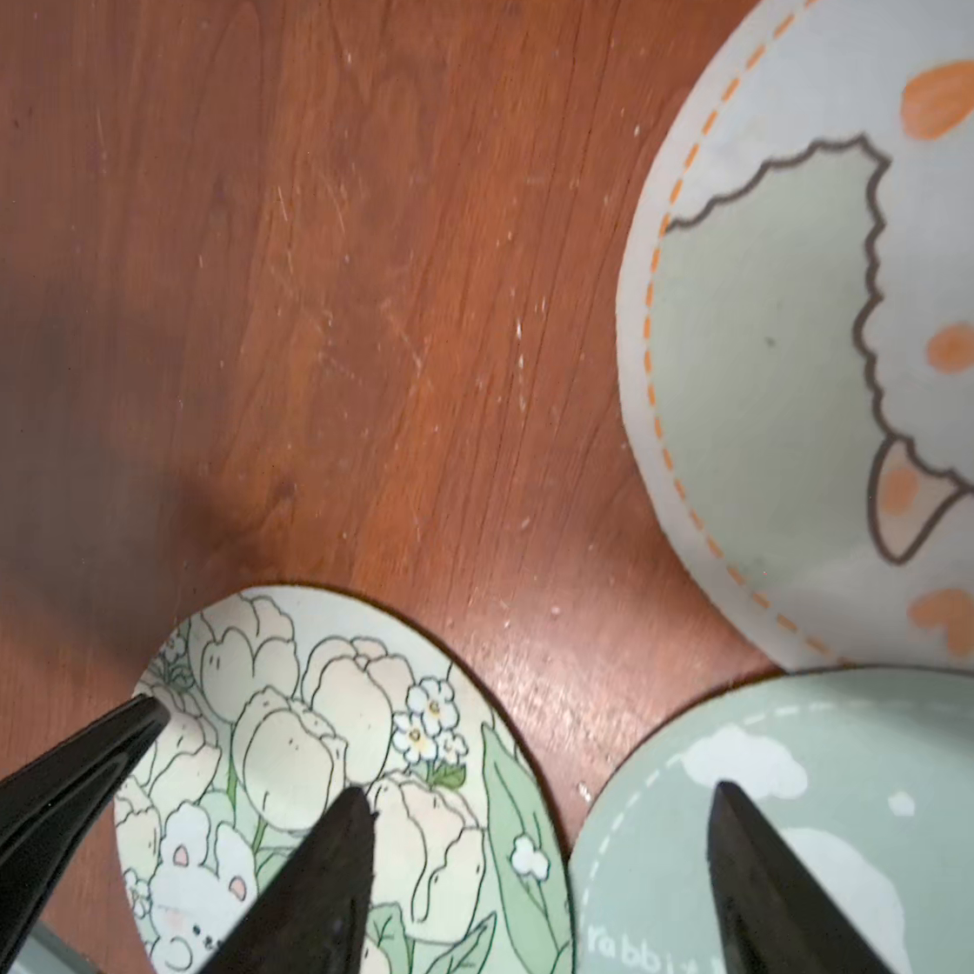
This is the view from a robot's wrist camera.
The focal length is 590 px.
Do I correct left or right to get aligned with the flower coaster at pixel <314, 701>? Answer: Left.
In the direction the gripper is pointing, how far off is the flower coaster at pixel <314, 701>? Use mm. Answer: Around 78 mm.
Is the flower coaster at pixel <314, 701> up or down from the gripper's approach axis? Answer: Down.
